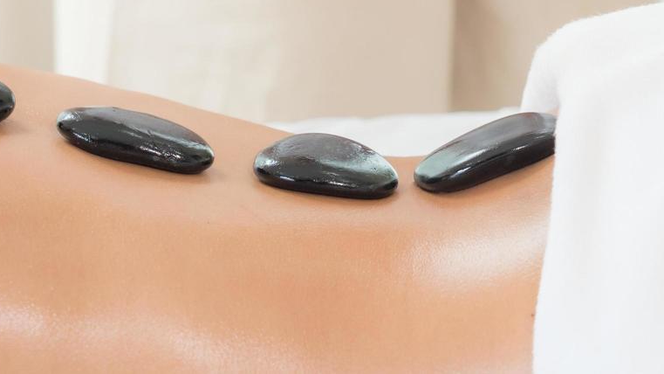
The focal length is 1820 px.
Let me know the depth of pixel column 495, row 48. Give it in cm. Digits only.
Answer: 128.5
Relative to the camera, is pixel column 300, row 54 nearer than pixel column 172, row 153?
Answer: no
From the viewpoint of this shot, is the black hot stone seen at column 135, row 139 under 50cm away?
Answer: no
